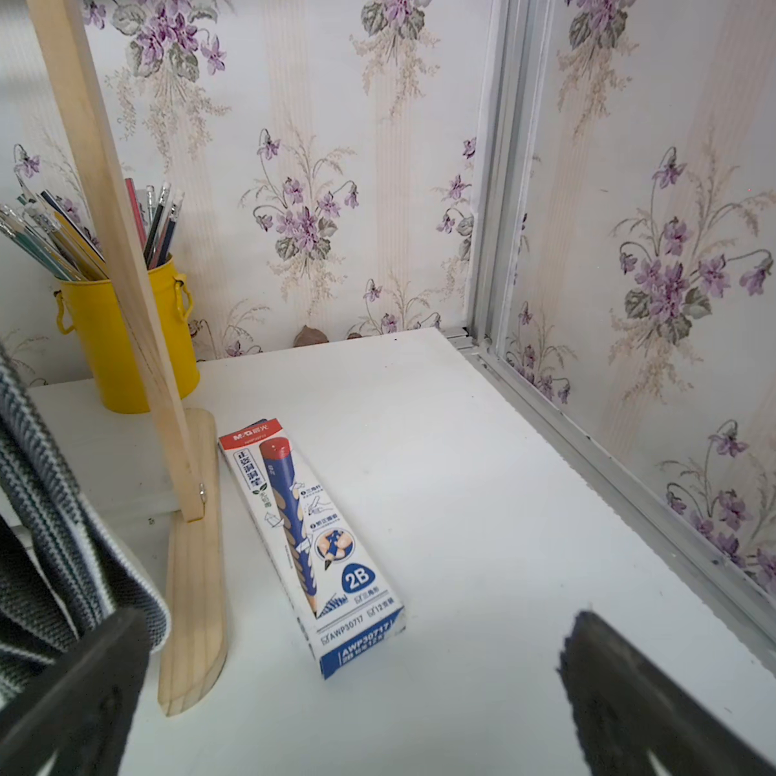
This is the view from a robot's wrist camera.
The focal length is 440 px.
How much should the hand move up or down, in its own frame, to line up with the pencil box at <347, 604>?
104 mm down
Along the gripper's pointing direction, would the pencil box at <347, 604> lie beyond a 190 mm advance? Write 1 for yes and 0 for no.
0
